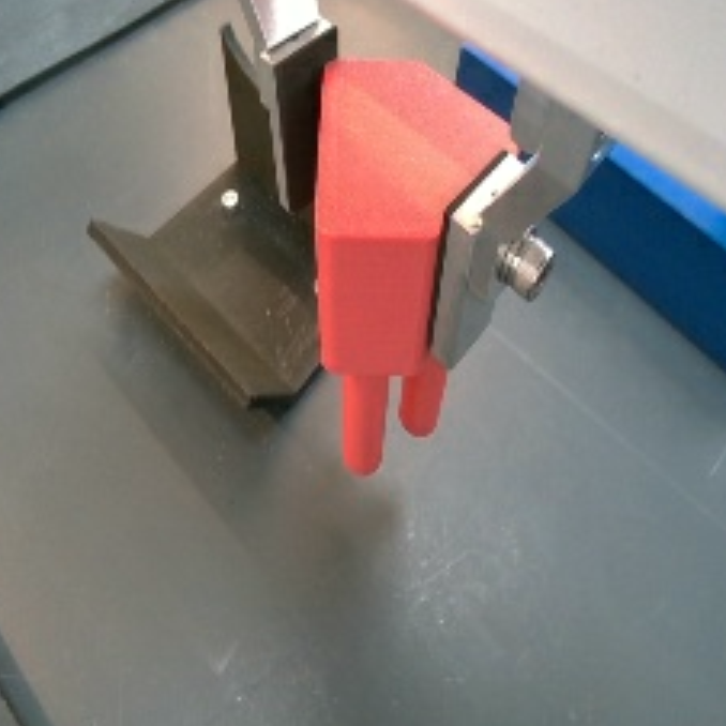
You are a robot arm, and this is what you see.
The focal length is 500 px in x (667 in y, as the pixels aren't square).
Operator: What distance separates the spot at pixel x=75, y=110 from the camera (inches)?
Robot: 13.4 inches
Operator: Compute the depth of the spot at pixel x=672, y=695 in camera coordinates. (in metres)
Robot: 0.212 metres
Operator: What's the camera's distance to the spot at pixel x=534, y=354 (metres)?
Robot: 0.280 metres
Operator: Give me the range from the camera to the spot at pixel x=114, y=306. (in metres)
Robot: 0.274 metres
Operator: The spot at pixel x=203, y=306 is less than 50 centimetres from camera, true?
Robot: Yes
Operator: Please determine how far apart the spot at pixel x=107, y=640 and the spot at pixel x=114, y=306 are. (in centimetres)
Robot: 13.3 centimetres
